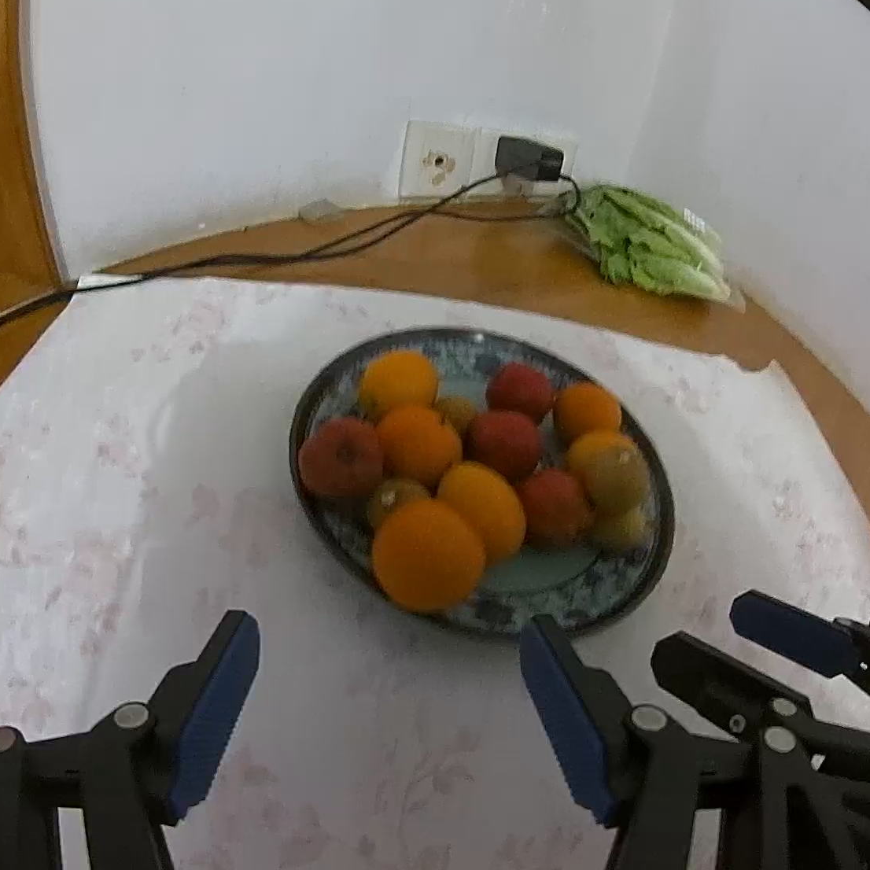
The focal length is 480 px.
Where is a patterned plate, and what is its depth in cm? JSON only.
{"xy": [587, 587], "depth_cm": 17.9}
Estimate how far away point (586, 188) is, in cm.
39.8
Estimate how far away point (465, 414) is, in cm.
20.5
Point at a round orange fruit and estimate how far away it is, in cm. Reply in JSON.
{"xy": [426, 555], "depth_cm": 14.1}
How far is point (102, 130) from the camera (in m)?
0.230
